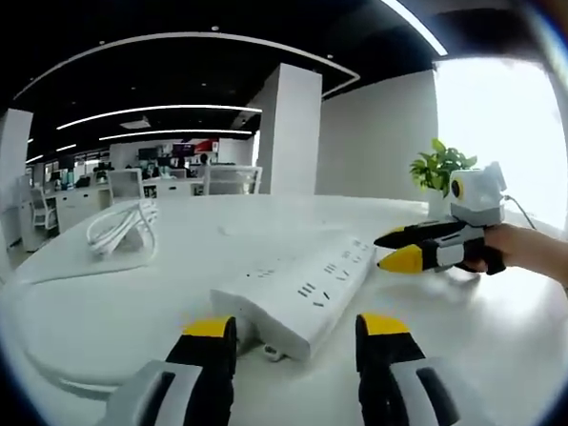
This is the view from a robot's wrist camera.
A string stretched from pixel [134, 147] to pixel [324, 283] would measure 623 cm.
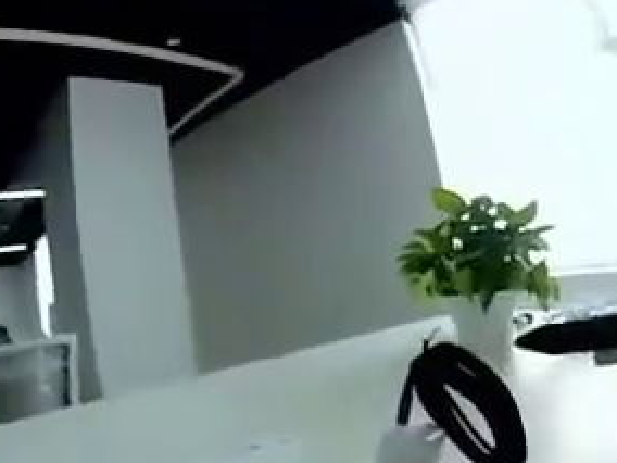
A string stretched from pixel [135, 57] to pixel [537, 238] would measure 277 cm.
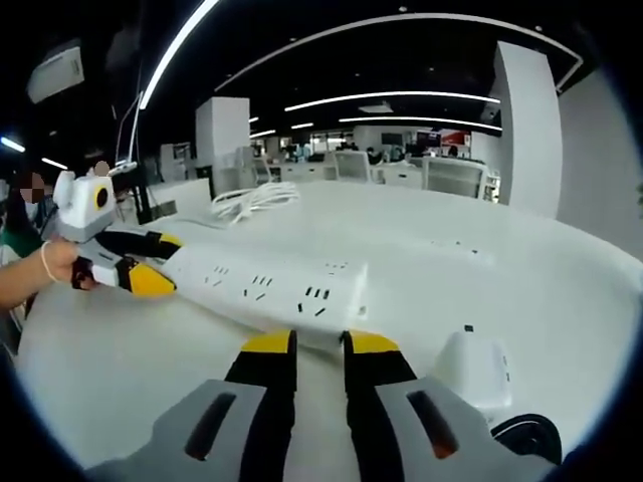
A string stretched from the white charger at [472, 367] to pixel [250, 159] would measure 401 cm.
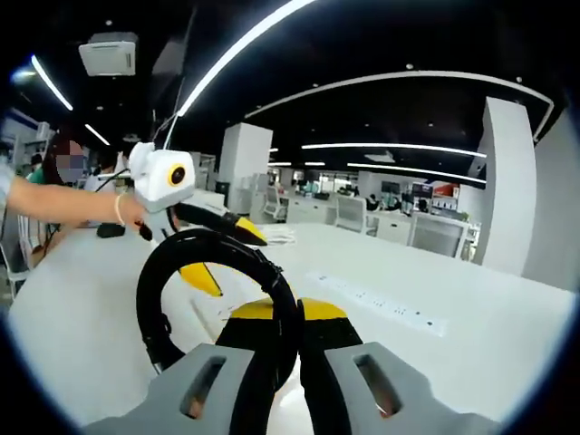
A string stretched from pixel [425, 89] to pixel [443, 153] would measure 256 cm.
